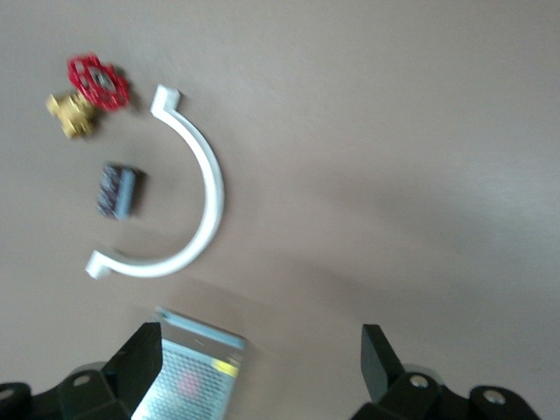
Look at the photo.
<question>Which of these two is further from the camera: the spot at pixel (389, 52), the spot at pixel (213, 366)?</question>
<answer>The spot at pixel (213, 366)</answer>
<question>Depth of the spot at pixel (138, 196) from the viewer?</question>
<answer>Approximately 334 mm</answer>
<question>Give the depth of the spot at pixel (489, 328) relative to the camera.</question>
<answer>Approximately 317 mm</answer>
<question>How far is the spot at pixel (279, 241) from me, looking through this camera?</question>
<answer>Approximately 325 mm</answer>
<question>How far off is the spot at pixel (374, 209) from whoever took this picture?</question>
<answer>Approximately 307 mm</answer>
